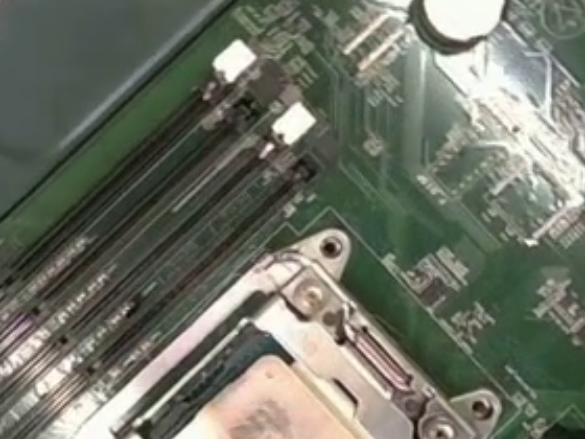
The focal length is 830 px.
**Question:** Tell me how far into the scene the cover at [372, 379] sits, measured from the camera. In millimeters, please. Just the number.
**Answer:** 210

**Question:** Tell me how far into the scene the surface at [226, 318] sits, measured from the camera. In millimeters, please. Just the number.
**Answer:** 209

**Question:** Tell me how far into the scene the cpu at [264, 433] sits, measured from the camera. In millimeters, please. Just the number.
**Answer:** 204

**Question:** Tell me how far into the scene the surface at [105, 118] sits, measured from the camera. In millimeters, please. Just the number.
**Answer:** 209

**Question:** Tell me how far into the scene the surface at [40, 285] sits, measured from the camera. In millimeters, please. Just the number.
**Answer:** 207

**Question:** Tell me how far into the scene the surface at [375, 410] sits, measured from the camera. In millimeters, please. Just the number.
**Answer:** 208

